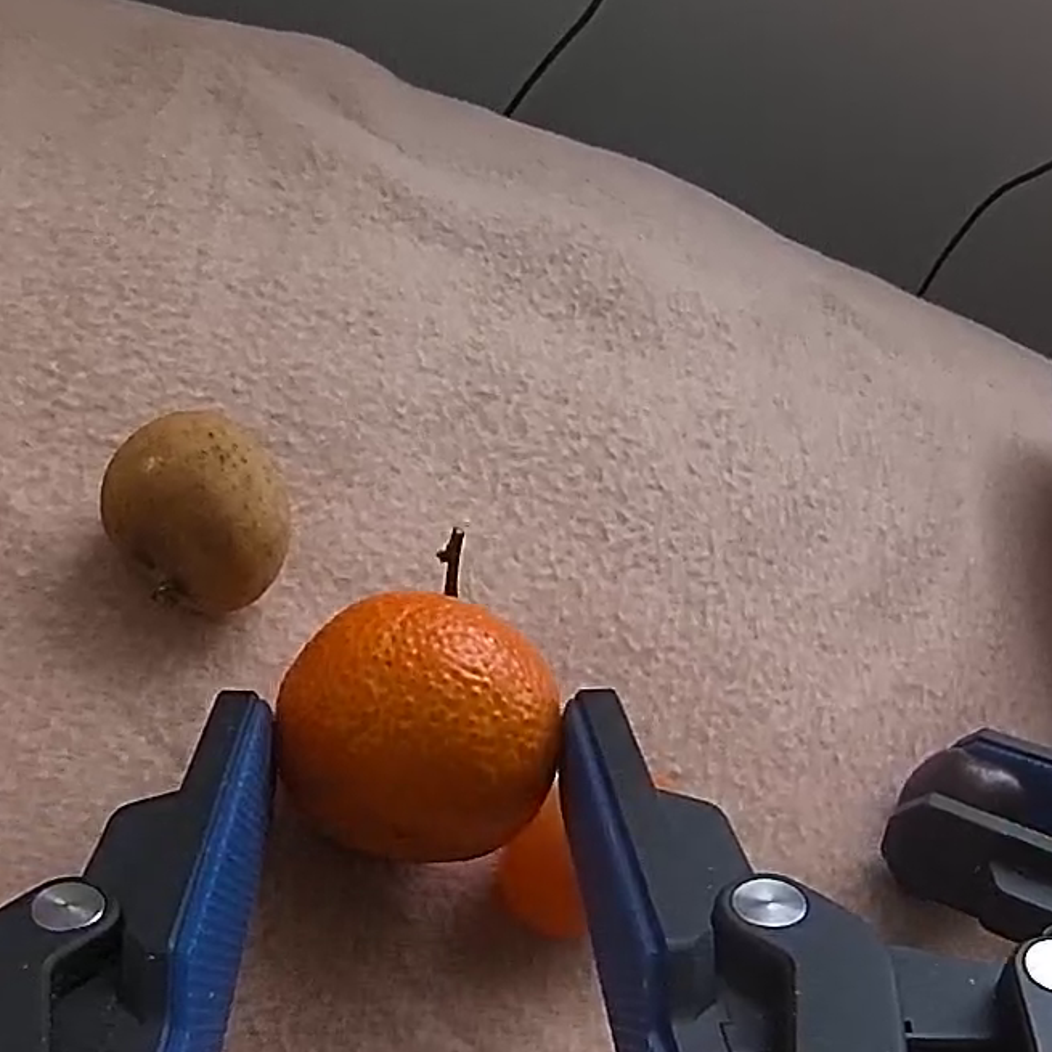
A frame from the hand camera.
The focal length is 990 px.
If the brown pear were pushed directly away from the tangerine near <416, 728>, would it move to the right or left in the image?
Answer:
Left
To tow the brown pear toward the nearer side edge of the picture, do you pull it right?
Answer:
No
